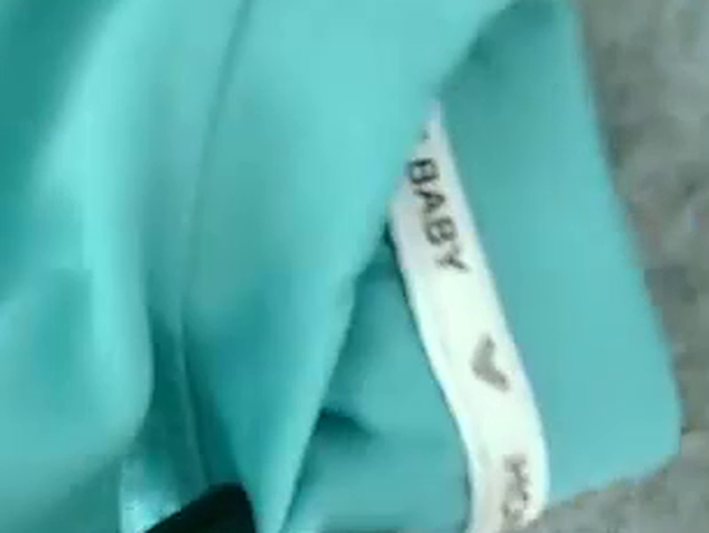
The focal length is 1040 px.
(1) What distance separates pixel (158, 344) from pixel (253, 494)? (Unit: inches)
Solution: 1 in
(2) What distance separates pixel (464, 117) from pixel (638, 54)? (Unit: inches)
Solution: 1 in
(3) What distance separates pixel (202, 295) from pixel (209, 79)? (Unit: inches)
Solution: 1 in
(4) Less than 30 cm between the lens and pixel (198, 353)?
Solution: yes
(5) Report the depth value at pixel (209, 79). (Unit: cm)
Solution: 12 cm
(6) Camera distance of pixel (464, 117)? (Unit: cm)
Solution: 12 cm
